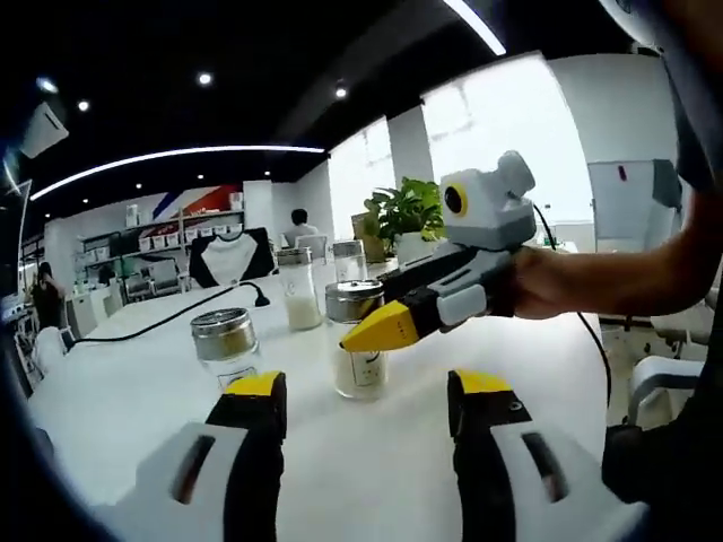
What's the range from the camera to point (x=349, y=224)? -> Point (x=349, y=224) sits about 407.7cm away.
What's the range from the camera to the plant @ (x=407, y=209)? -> The plant @ (x=407, y=209) sits about 94.6cm away.
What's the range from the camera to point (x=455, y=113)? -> Point (x=455, y=113) sits about 219.3cm away.
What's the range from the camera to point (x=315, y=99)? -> Point (x=315, y=99) sits about 268.9cm away.
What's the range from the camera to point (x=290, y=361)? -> Point (x=290, y=361) sits about 24.9cm away.
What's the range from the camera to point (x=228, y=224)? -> Point (x=228, y=224) sits about 429.7cm away.
